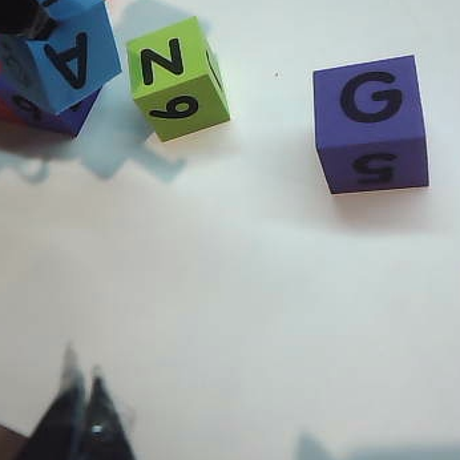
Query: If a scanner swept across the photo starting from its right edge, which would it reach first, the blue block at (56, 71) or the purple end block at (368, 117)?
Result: The purple end block
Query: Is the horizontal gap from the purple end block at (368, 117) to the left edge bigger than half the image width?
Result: Yes
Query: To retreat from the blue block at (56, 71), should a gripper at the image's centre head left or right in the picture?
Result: Right
